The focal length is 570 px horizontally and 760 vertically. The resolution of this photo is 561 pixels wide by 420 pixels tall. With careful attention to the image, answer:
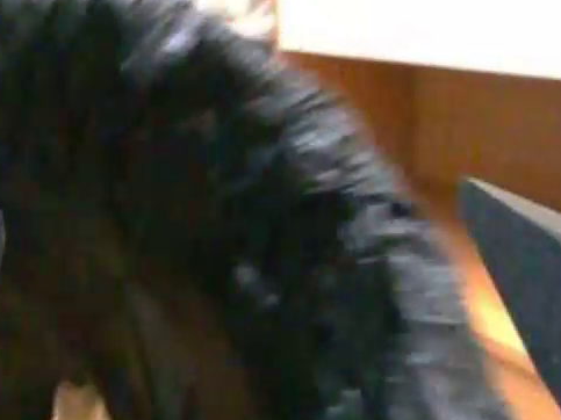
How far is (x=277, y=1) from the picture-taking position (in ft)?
2.432

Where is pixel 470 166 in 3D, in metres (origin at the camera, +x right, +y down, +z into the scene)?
(0.286, -0.052, 0.935)

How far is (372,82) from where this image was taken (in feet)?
2.895

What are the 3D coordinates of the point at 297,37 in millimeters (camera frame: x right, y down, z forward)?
(21, -164, 731)

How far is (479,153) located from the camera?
0.927 m

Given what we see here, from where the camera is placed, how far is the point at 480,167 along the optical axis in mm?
927

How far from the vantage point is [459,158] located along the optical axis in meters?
0.951

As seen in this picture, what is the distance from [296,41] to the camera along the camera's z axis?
73.2 cm

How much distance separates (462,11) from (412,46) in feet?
0.199

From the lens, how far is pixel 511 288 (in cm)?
12.0

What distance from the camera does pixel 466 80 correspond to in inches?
35.94

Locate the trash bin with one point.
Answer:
(117, 200)
